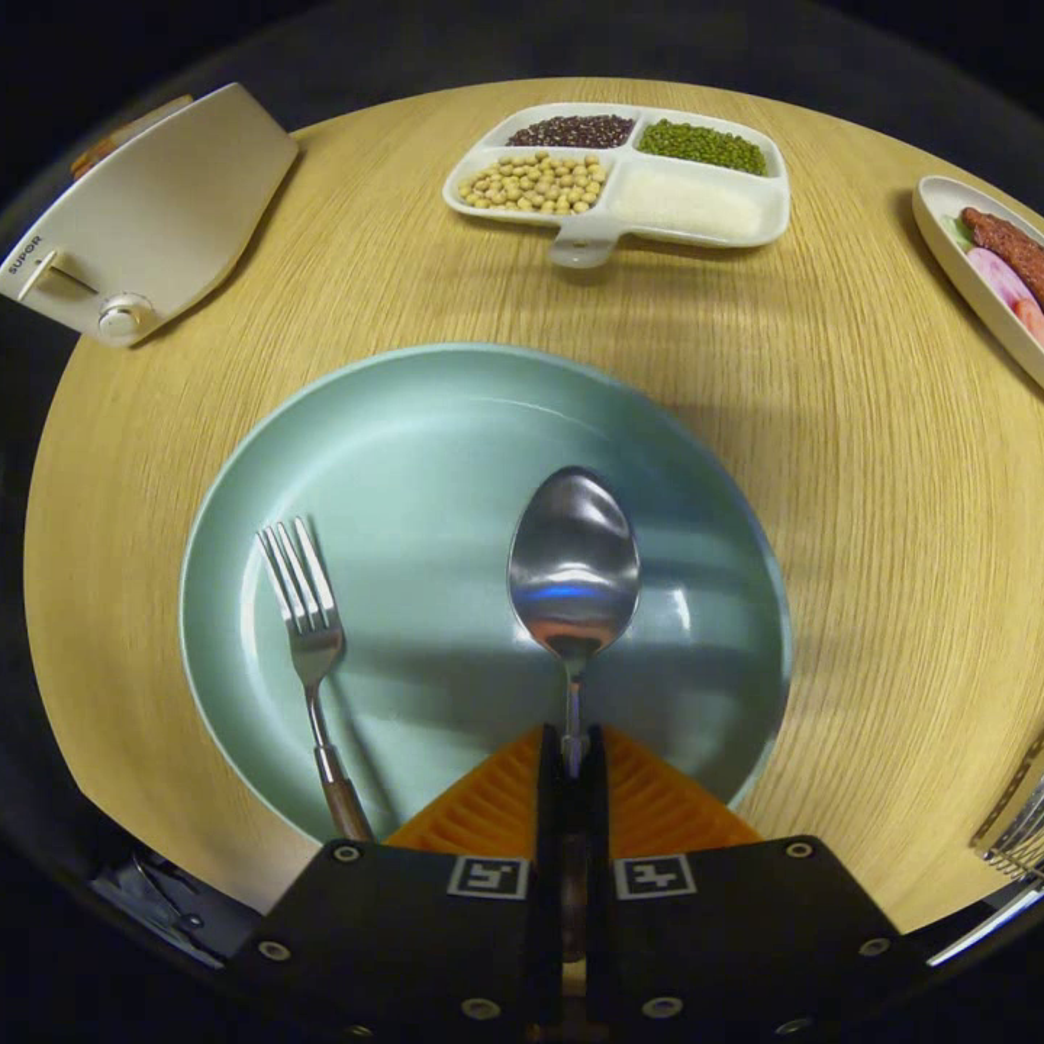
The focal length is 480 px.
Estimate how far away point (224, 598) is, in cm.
14.4
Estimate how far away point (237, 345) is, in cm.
18.2
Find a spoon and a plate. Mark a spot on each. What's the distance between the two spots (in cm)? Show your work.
Spoon: at (572, 574), depth ≈ 13.7 cm
Plate: at (411, 447), depth ≈ 15.2 cm
Gap across the image ≈ 7.3 cm
Depth gap = 15.2 - 13.7 = 1.5 cm
Distance = √(gap across the image² + depth gap²) = √(7.3² + 1.5²) = 7.5 cm
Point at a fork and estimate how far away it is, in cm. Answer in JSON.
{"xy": [302, 585], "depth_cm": 15.2}
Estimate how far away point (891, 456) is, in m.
0.15
